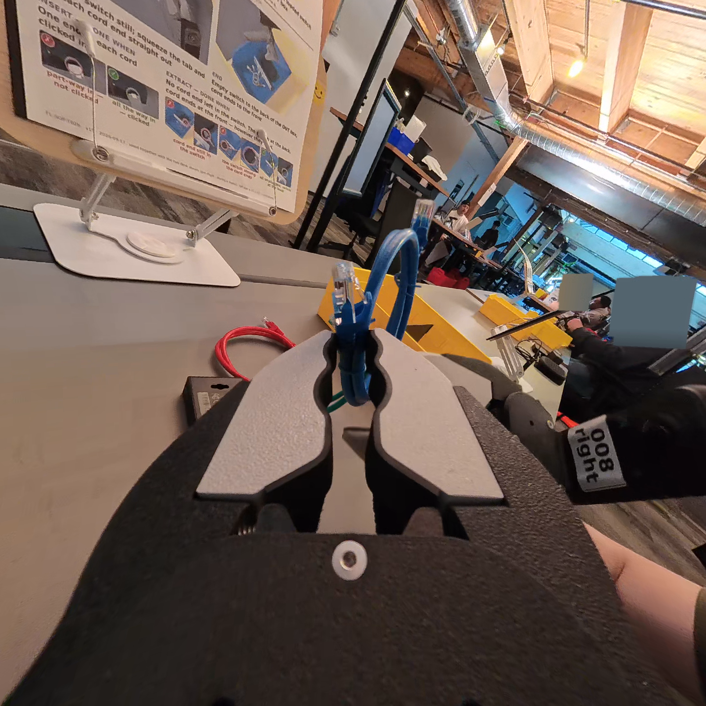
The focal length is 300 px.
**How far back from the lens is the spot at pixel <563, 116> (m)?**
4.56

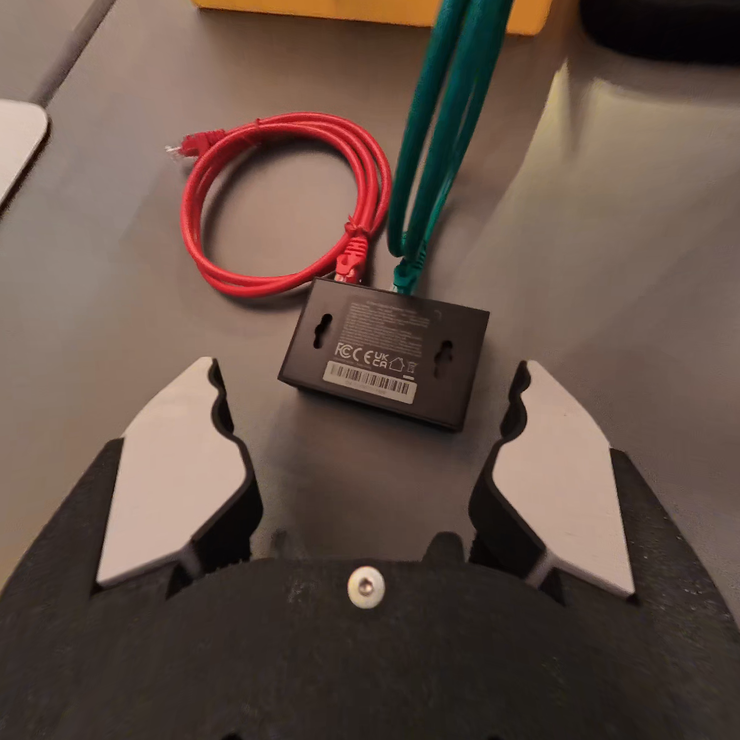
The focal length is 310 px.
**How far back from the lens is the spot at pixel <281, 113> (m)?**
0.21

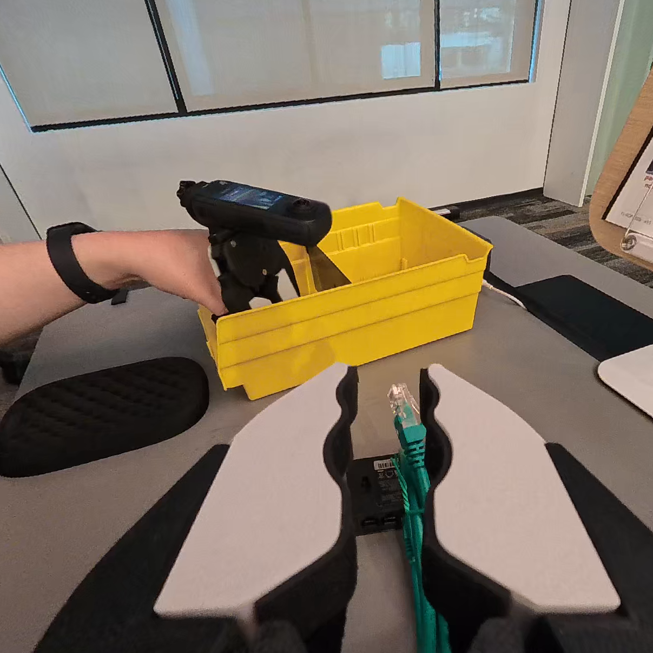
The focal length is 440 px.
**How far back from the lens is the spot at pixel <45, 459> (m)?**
0.40

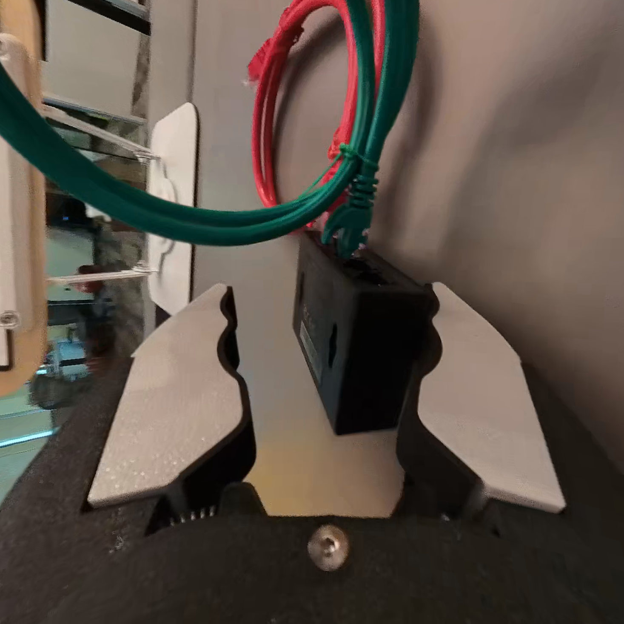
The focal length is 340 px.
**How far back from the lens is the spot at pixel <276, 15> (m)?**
0.22

